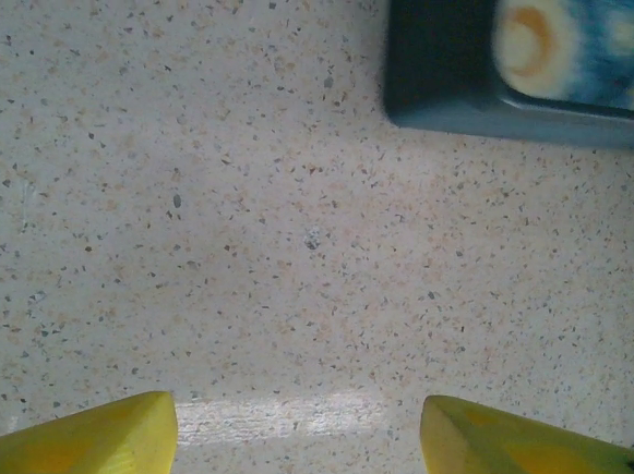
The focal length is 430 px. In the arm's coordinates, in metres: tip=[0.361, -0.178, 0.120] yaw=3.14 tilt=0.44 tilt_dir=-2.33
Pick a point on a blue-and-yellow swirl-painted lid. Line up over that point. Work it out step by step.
Blue-and-yellow swirl-painted lid: pixel (510, 65)
Spot straight below the gripper: (226, 301)
Offset right in the image ≈ 0.077 m
Offset up in the image ≈ 0.086 m
Image right, in the arm's axes = (cos(yaw), sin(yaw)) = (cos(3.14), sin(3.14)) = (-1.000, 0.002)
Image up, in the arm's axes = (-sin(yaw), cos(yaw)) = (-0.002, -1.000)
Move = offset right × image right + offset up × image up = 0.077 × (-1.000, 0.002) + 0.086 × (-0.002, -1.000) = (-0.077, -0.086) m
New position = tip + move = (0.361, -0.178) + (-0.077, -0.086) = (0.284, -0.264) m
Length of the move = √((-0.077)² + (-0.086)²) = 0.115 m
Lined up before the move (within 0.02 m)? 0.115 ≥ 0.02, so no
